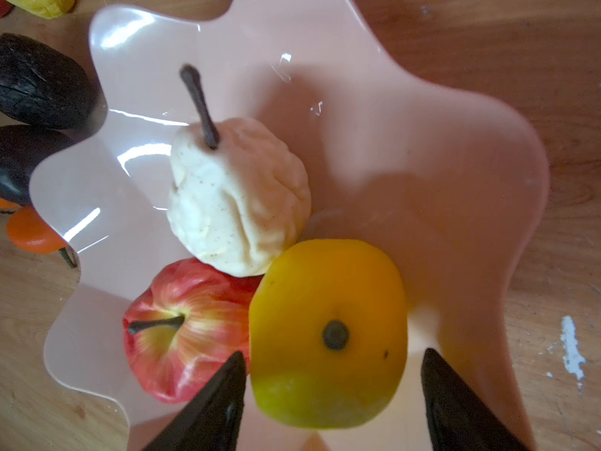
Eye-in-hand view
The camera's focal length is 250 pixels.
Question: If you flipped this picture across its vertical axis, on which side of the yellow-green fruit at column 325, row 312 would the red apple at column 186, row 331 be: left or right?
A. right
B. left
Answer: A

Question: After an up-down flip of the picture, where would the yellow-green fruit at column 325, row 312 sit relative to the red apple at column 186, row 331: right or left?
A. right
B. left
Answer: A

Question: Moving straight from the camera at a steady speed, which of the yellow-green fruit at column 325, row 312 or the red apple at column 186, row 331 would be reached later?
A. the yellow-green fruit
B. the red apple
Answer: B

